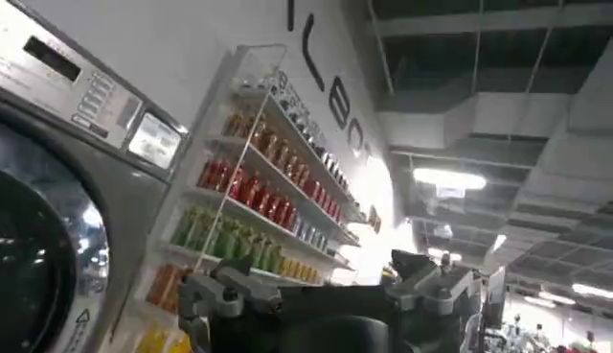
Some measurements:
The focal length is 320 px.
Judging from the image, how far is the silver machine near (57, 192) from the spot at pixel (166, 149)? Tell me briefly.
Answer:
Somewhere around 0.22m.
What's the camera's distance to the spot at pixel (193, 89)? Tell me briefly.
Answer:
Roughly 1.81m.
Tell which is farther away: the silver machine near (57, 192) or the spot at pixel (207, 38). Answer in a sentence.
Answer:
The spot at pixel (207, 38) is the more distant one.
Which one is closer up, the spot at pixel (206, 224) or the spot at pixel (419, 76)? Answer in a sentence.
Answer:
The nearer one is the spot at pixel (206, 224).
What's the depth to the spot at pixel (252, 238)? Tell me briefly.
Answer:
Maybe 2.12m.
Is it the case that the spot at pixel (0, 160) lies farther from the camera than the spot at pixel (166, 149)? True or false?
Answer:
False.
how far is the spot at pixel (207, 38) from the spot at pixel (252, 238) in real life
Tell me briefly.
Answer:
Somewhere around 1.26m.
